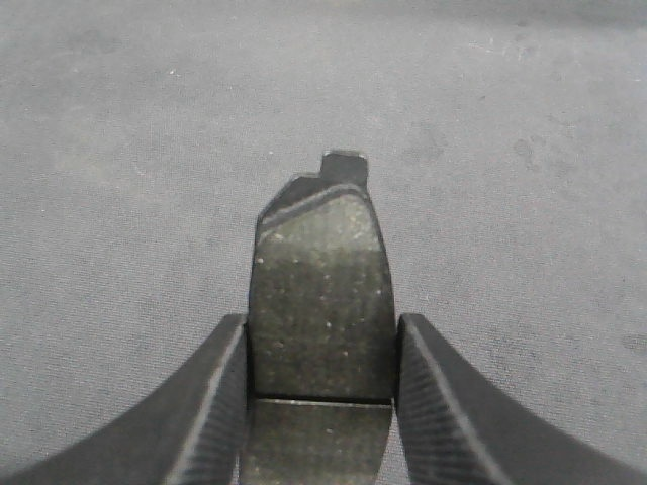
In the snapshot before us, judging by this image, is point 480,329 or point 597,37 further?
point 597,37

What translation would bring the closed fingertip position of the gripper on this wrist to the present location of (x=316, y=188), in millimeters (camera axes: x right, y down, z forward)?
(-2, -40, 7)

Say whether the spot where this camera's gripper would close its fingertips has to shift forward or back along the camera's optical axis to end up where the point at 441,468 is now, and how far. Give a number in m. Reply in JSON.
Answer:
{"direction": "back", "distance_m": 0.038}

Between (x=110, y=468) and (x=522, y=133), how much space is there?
20.29 inches

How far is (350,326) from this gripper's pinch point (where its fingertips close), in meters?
0.010

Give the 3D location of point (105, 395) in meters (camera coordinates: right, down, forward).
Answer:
(-0.161, 0.125, 0.375)

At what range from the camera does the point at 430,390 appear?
0.300 feet

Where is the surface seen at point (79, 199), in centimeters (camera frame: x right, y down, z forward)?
(-22.7, -2.6, 46.8)

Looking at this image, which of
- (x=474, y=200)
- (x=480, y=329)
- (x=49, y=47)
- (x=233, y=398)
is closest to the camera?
(x=233, y=398)

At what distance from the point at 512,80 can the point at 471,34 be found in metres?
0.085

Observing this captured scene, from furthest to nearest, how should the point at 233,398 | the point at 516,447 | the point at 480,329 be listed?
the point at 480,329, the point at 233,398, the point at 516,447

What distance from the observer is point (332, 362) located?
4.67 inches

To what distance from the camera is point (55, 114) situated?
1.730 feet

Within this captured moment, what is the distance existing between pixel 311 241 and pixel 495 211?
37.4cm

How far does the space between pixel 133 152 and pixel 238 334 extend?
0.439 m

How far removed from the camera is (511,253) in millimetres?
433

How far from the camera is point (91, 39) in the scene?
1.943 ft

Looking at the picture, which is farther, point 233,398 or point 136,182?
point 136,182

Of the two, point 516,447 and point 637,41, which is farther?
point 637,41

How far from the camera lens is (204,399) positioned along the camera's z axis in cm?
8.3

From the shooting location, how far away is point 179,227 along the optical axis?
45.1 cm

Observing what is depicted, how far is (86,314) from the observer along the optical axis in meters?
0.408

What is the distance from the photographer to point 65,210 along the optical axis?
462mm

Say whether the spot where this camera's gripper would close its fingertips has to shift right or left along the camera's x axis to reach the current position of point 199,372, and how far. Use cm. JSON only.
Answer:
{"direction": "left", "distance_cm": 2.2}

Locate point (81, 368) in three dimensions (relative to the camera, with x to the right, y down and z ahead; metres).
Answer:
(-0.185, 0.107, 0.386)

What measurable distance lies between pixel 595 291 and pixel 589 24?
1.206 ft

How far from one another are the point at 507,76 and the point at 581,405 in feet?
1.157
